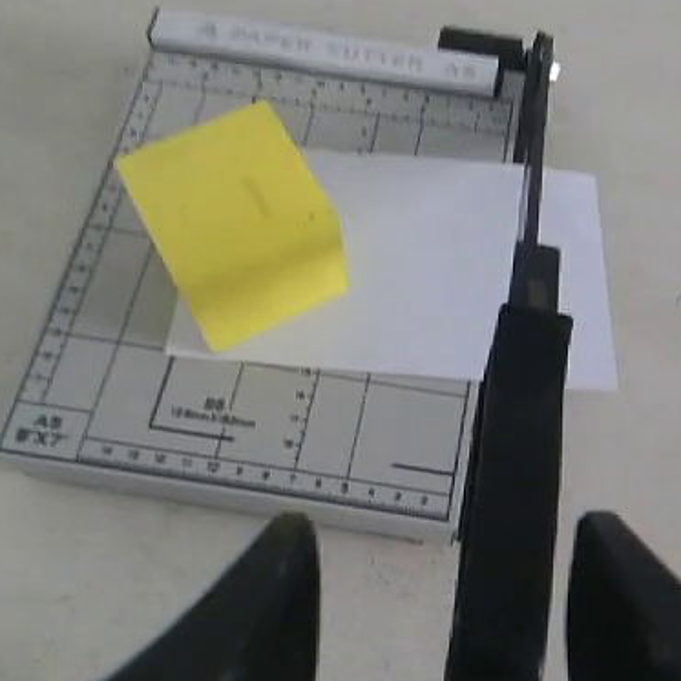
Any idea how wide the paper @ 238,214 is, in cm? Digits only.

6.0

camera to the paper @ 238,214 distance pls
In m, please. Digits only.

0.319

